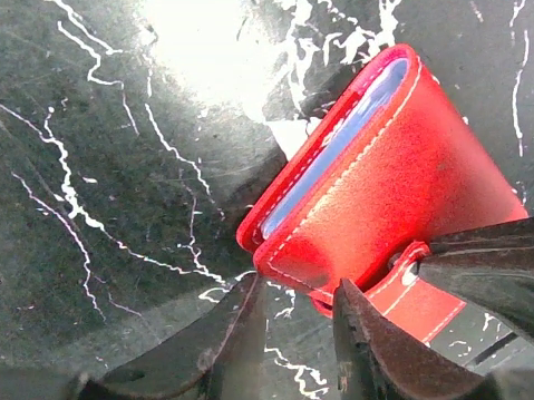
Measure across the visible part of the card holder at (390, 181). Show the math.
Actual size ≈ 7.4 cm
Opposite edges: (318, 307), (463, 122)
Size in the image = sqrt((463 - 318)^2 + (307 - 122)^2) = 235 px
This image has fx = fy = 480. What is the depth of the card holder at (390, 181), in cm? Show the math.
Distance from the camera = focal length * actual size / size in the image = 480 * 7.4 / 235 = 15.1 cm
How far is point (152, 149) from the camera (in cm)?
12.3
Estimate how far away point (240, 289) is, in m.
0.127
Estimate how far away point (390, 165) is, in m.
0.139
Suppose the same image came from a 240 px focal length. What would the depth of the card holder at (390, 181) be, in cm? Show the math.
Distance from the camera = focal length * actual size / size in the image = 240 * 7.4 / 235 = 7.6 cm
